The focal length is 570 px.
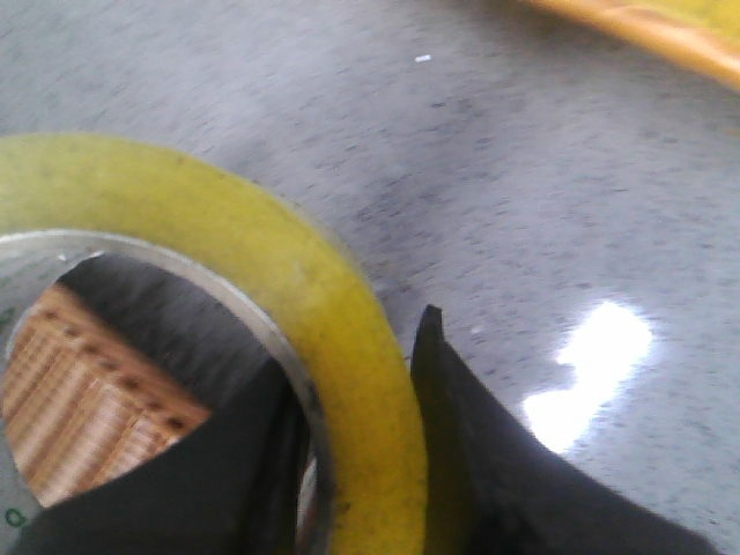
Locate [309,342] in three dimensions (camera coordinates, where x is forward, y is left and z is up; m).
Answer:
(0.091, 0.010, -0.015)

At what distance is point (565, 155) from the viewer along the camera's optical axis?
0.805 ft

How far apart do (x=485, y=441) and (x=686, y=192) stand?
198mm

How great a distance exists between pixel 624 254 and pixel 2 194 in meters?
0.221

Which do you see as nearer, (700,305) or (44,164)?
(44,164)

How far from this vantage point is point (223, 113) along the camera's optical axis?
0.280 meters

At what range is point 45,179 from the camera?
0.287 ft

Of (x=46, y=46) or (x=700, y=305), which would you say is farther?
(x=46, y=46)

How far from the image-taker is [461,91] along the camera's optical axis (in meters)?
0.257

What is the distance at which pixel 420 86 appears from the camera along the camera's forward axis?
0.261 meters

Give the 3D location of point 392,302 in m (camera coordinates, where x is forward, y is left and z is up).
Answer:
(0.254, -0.010, -0.023)

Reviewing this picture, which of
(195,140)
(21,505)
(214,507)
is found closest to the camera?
(214,507)

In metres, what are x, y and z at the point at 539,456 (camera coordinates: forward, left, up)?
(0.077, -0.023, -0.028)

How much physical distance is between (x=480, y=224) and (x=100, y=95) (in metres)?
0.205

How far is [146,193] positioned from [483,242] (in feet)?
0.595

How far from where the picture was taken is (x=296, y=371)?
92mm

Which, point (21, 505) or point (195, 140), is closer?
point (21, 505)

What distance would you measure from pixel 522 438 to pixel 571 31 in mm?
218

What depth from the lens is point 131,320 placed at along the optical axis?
278mm

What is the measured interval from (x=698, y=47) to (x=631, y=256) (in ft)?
0.303

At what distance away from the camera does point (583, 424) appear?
234 mm

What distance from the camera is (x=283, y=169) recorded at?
0.888ft

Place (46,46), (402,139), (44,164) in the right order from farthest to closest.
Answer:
(46,46) → (402,139) → (44,164)
